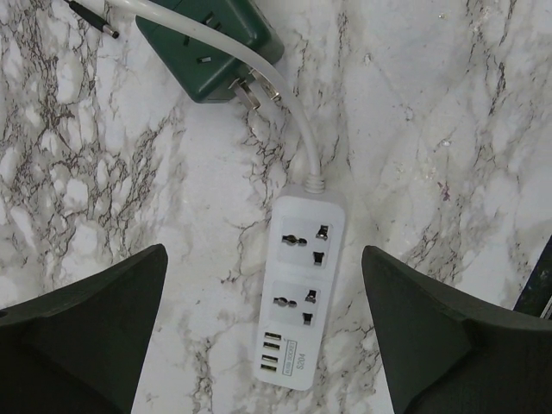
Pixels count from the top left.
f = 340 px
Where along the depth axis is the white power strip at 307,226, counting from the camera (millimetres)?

225 mm

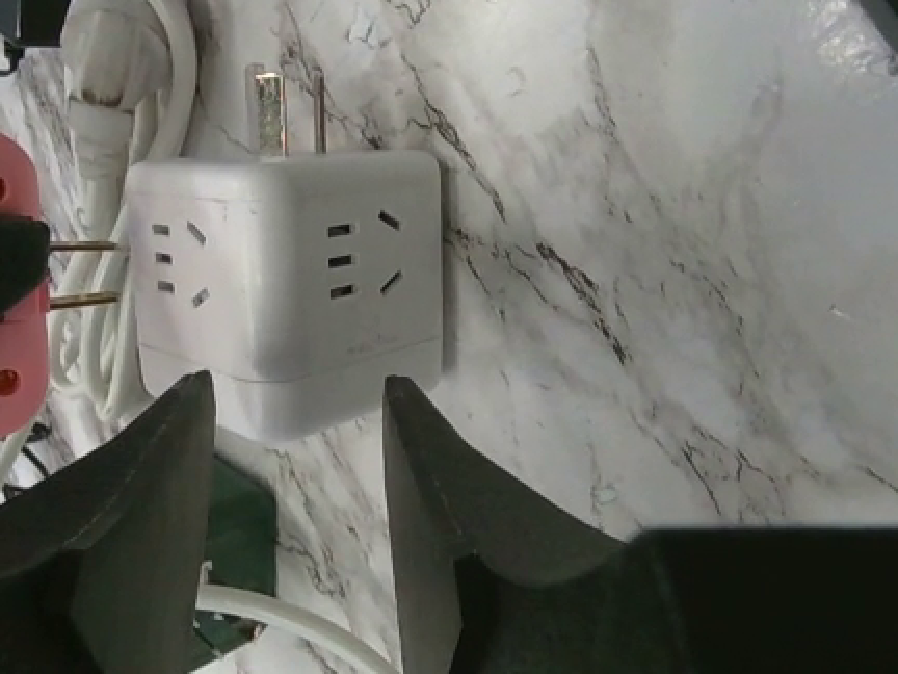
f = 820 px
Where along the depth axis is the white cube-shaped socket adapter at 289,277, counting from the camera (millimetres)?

159 mm

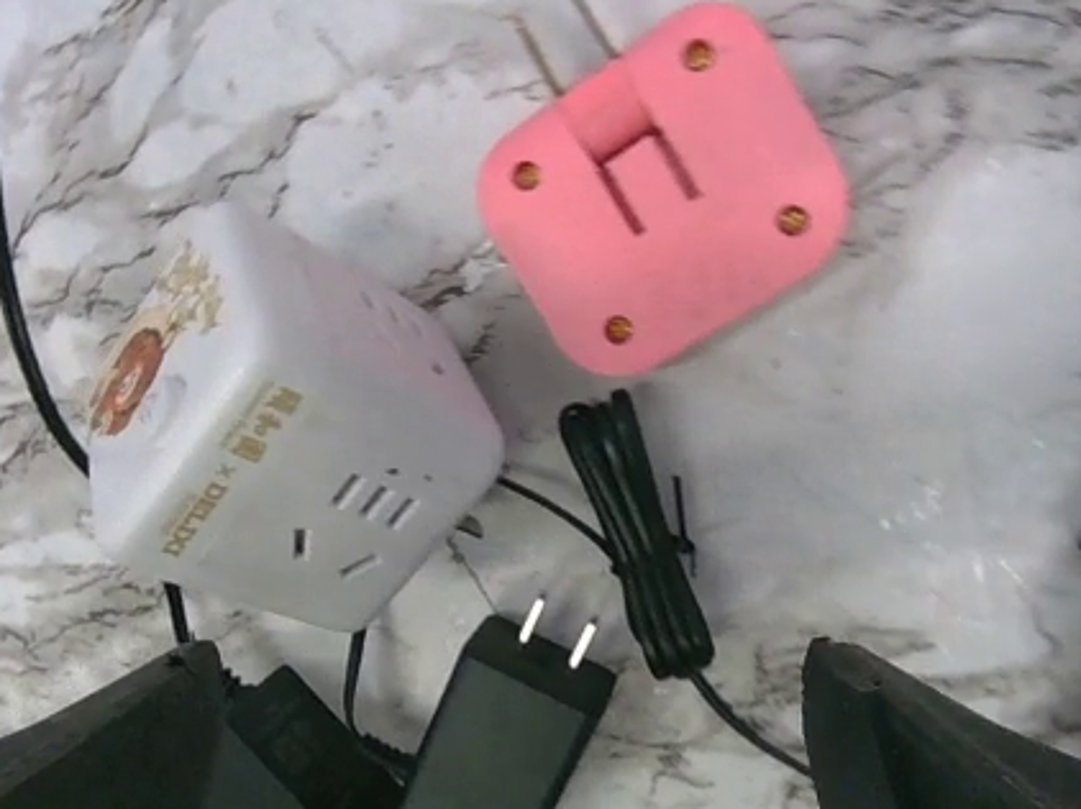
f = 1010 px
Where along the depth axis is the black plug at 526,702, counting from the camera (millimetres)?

222 mm

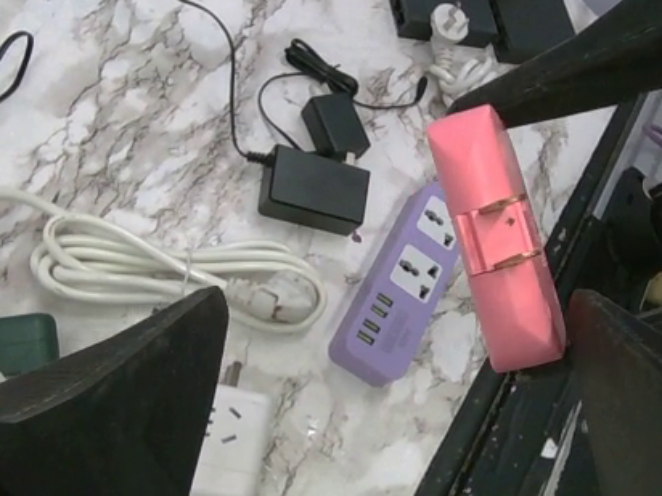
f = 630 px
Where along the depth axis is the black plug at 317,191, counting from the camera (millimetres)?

444 mm

